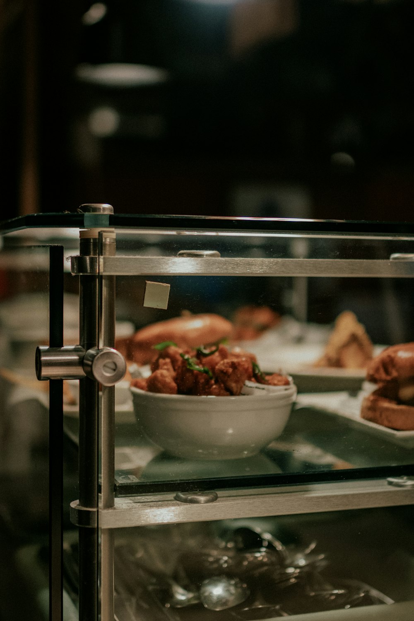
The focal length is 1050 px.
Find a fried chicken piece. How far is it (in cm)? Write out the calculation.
Position in the image: (234, 373)
Edges: (222, 385), (249, 358)
Size in the image = √((249 − 222)² + (385 − 358)²) = 38 px
True size ≈ 3.8 cm
Distance = focal length × true size / size in the image = 1050 × 3.8 / 38 = 105.0 cm
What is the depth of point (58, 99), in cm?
394.2
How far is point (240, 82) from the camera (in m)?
4.145
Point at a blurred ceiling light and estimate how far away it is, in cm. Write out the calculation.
Position in the image: (121, 74)
Edges: (75, 73), (167, 75)
Size in the image = √((167 − 75)² + (75 − 73)²) = 92 px
True size ≈ 33.8 cm
Distance = focal length × true size / size in the image = 1050 × 33.8 / 92 = 385.8 cm
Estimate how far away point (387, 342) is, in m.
1.183
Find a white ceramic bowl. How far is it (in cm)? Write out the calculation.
Position in the image: (211, 423)
Edges: (137, 423), (286, 422)
Size in the image = √((286 − 137)² + (423 − 422)²) = 149 px
True size ≈ 14.7 cm
Distance = focal length × true size / size in the image = 1050 × 14.7 / 149 = 103.6 cm
